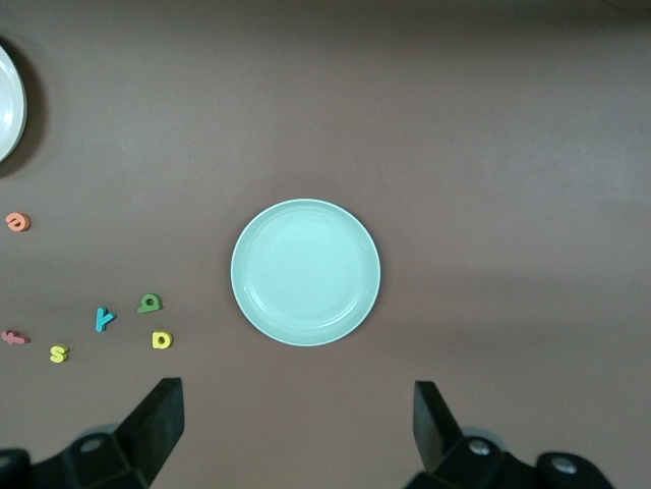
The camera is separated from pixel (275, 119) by 0.521 m.
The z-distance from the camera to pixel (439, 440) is 0.114 m.
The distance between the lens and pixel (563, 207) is 0.528 m.
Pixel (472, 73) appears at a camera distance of 0.509 m.
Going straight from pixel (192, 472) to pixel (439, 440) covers 0.604 m.
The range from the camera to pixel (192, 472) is 0.590 m.
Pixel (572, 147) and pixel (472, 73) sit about 0.165 m from each other.
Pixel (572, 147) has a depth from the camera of 0.518 m.
